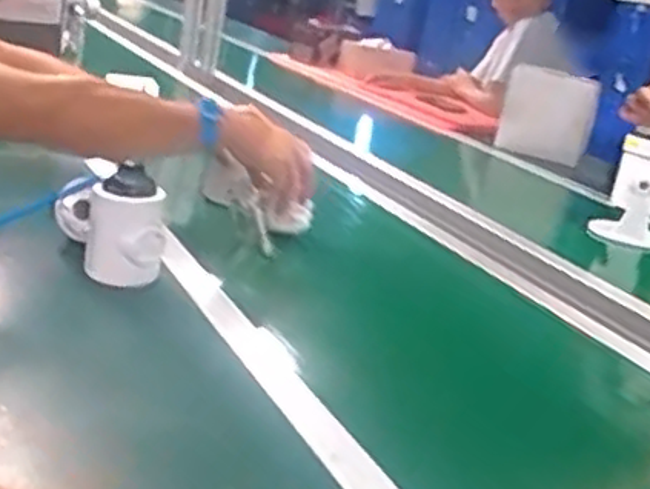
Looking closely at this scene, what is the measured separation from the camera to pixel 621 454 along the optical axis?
1415mm

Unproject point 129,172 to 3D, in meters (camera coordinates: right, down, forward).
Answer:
(-0.206, -0.075, 0.901)

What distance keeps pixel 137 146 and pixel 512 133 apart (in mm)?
1585

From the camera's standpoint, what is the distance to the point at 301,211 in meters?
1.16

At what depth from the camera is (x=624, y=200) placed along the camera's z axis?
58.85 inches

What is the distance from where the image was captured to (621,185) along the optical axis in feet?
4.94

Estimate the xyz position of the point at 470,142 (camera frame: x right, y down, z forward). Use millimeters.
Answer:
(379, -269, 2305)

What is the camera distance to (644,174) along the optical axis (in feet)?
4.77

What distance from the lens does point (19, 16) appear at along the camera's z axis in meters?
1.49

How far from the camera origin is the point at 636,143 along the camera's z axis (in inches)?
56.86

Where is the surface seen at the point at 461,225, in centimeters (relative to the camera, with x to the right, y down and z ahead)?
(22.2, -3.2, 143.7)

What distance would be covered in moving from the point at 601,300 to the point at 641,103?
45.3 centimetres

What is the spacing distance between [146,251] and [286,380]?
0.24 meters

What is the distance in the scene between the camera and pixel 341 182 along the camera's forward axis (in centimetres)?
157.7

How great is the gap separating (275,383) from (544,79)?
167.9 centimetres

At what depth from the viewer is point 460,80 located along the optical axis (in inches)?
109.93
